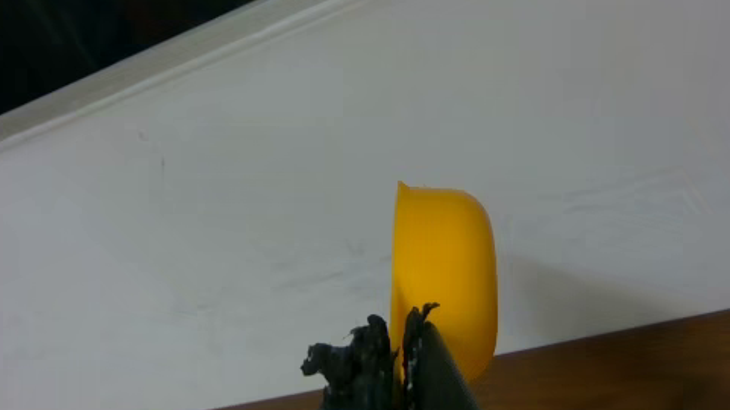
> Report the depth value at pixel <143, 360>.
55 cm
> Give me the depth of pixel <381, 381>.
8 cm
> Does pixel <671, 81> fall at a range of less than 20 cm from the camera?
No
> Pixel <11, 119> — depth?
48 cm
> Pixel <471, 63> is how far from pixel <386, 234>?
16 cm
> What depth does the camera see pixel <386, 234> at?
43 cm
